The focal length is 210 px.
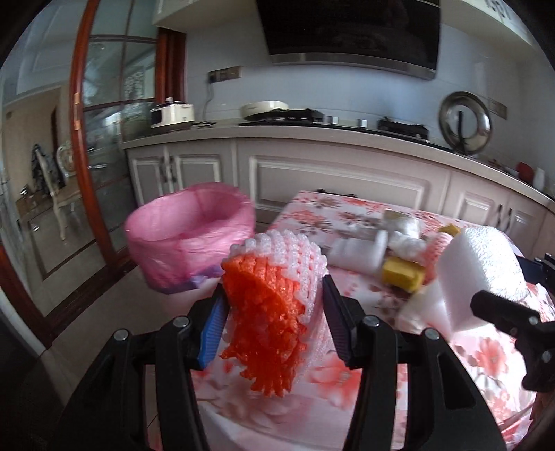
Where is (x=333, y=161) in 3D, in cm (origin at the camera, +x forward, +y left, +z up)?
(62.5, -17.4, 20.6)

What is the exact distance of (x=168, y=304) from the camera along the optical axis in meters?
0.331

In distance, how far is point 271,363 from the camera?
8.9 cm

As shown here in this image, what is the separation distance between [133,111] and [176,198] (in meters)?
1.188

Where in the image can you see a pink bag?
(189,232)

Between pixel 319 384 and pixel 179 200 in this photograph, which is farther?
pixel 179 200

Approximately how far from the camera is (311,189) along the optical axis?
27.48 inches

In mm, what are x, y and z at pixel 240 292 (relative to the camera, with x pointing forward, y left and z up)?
(95, 17, -30)

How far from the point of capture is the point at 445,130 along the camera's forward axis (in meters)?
0.698

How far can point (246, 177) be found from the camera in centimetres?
76.4

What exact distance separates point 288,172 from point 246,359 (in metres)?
0.659

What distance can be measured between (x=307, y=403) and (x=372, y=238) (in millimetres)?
314

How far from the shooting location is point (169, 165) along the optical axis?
871 millimetres

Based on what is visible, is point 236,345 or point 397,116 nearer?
point 236,345

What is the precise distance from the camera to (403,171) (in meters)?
0.551

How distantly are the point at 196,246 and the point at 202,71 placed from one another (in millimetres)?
1475

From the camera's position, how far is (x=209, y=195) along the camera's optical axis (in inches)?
18.45

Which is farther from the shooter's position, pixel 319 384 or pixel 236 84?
pixel 236 84
